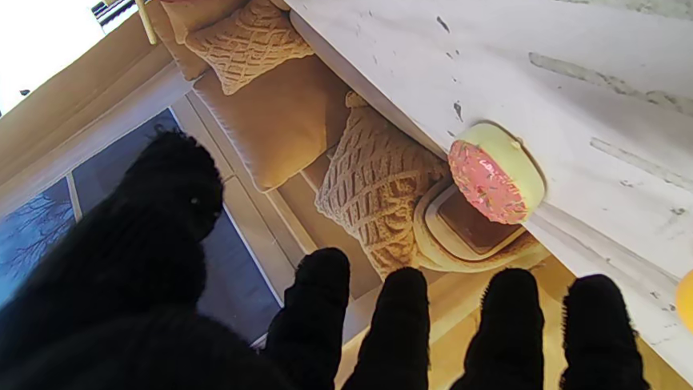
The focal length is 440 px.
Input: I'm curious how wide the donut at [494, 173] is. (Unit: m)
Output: about 0.074 metres
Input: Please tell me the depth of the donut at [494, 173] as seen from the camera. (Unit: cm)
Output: about 30.6 centimetres
